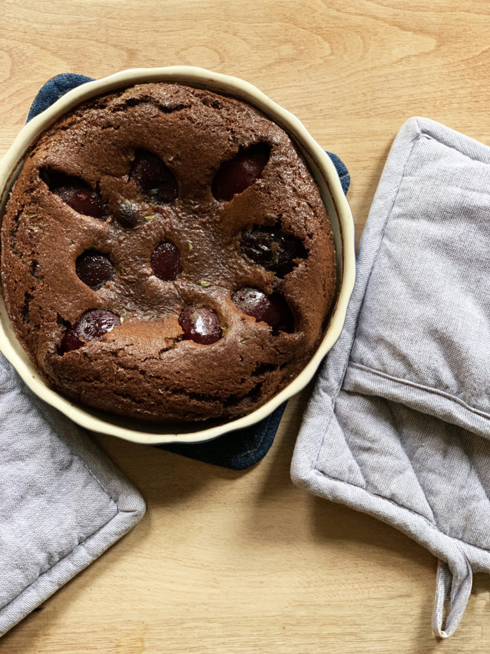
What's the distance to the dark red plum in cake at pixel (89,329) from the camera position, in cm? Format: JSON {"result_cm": 45.2}
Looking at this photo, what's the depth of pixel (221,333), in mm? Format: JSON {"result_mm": 456}
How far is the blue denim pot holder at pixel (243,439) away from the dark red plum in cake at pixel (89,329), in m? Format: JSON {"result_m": 0.127}
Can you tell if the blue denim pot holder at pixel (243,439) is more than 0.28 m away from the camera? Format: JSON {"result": true}
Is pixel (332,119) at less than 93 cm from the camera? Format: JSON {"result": true}
